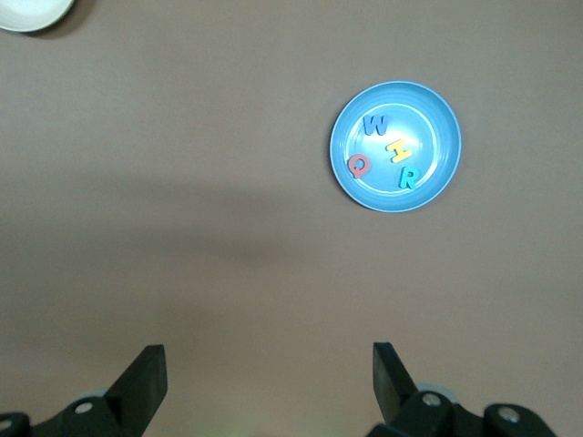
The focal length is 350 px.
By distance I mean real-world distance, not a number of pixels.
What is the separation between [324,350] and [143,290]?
0.340m

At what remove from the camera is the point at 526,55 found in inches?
20.64

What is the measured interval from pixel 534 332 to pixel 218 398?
576mm

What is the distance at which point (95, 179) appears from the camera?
0.590 meters

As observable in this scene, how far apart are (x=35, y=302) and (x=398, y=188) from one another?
2.218 ft

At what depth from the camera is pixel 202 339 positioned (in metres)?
0.635

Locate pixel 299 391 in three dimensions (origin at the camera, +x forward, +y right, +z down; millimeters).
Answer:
(645, 11, 315)

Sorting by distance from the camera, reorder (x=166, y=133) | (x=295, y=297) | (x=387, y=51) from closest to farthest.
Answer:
(x=387, y=51) → (x=166, y=133) → (x=295, y=297)

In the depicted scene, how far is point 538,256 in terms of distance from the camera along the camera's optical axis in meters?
0.577

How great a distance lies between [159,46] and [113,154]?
0.618ft

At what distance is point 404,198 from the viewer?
56.1cm

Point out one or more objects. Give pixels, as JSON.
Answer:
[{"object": "cream-white plate", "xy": [32, 14]}]

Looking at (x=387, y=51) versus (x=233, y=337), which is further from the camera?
(x=233, y=337)

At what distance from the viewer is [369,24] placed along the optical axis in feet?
1.733

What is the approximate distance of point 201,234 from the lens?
59.9 centimetres

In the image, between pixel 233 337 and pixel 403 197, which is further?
pixel 233 337

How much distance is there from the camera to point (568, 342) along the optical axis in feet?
1.978

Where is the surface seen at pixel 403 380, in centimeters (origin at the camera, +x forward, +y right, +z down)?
(11.7, 3.7, 5.3)
